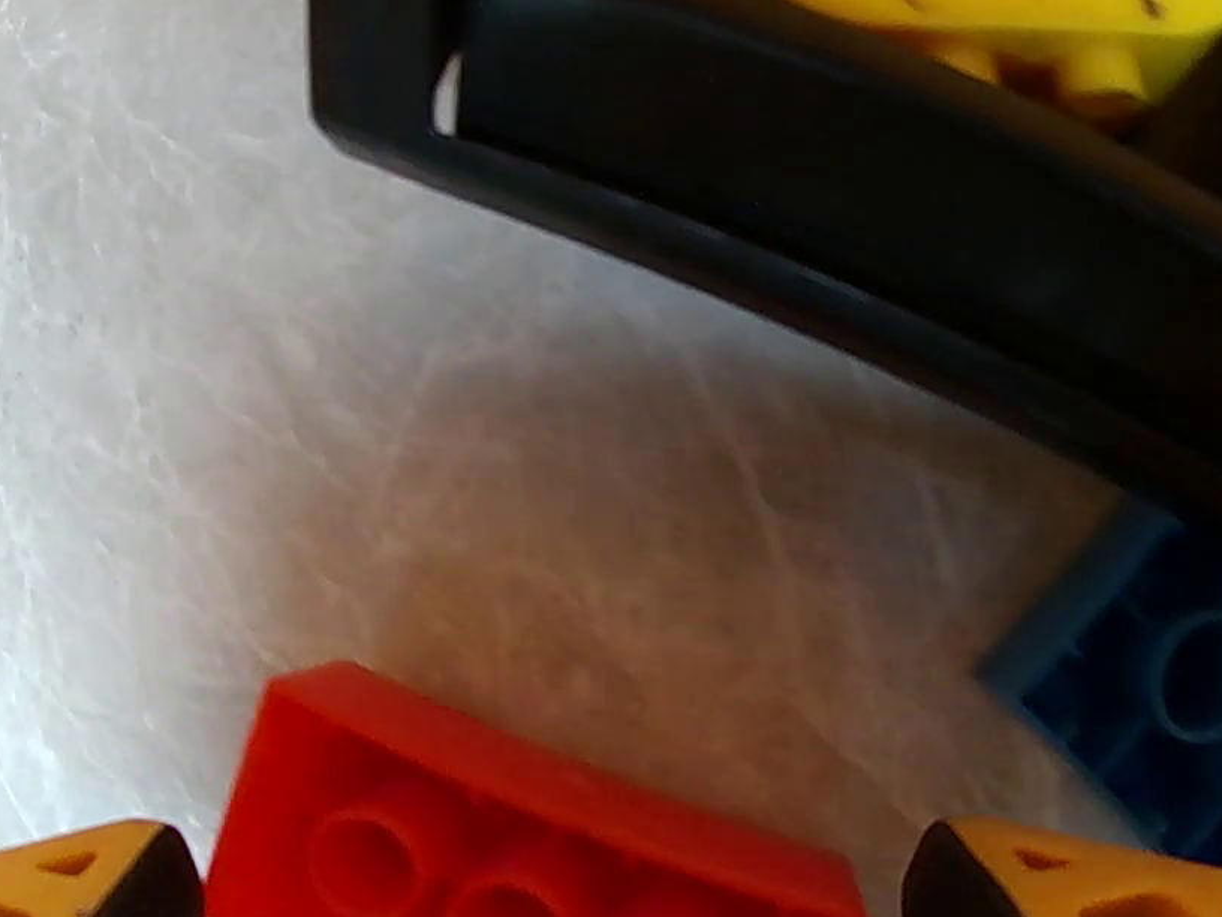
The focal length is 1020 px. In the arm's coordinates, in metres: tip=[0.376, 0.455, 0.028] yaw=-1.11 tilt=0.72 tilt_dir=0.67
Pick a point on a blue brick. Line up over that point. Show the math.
Blue brick: at (1213, 694)
Spot straight below the gripper: (547, 851)
Gap right in the image ≈ 0.069 m
Gap up in the image ≈ 0.010 m
Image right, in the arm's axes = (cos(yaw), sin(yaw)) = (cos(-1.11), sin(-1.11)) = (0.445, -0.896)
Image up, in the arm's axes = (-sin(yaw), cos(yaw)) = (0.896, 0.445)
Move = gap right · image right + gap up · image up = 0.069 · (0.445, -0.896) + 0.010 · (0.896, 0.445) = (0.040, -0.057) m
Target = tip + move = (0.376, 0.455) + (0.040, -0.057) = (0.416, 0.398) m
Distance to move = √(0.040² + (-0.057)²) = 0.070 m
Already lined up (within 0.02 m)? 0.070 ≥ 0.02, so no
